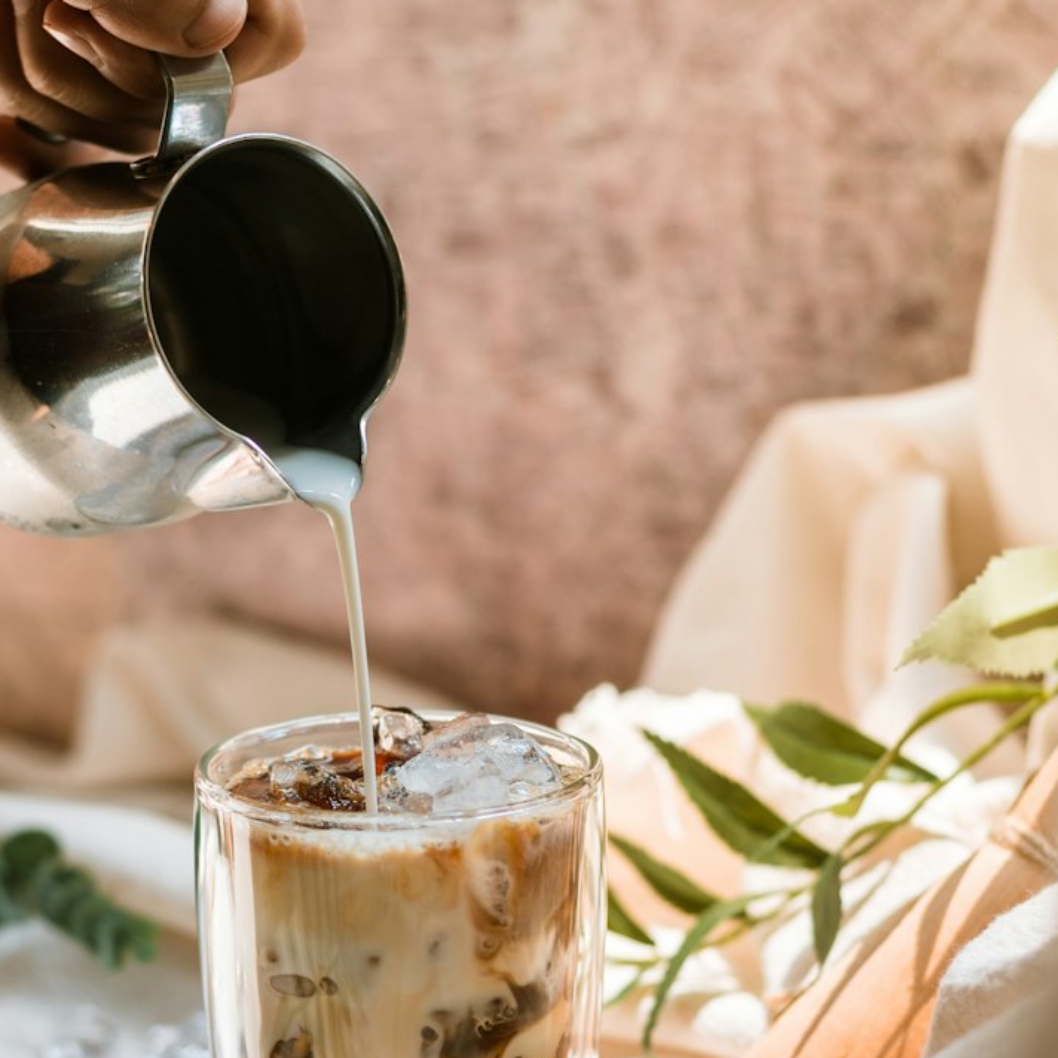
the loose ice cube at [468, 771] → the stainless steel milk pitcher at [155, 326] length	4 in
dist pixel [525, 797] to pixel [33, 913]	10 in
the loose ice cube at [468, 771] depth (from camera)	22 in
